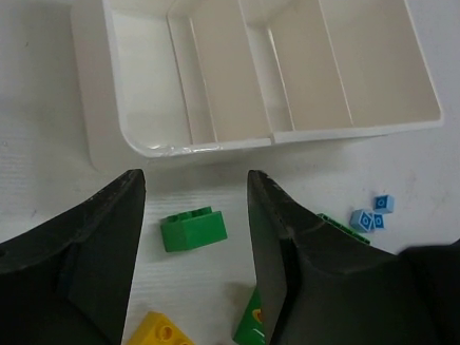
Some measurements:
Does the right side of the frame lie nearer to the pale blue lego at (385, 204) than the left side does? Yes
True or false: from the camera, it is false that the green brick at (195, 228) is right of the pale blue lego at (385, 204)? True
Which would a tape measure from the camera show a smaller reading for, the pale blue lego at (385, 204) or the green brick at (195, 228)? The green brick
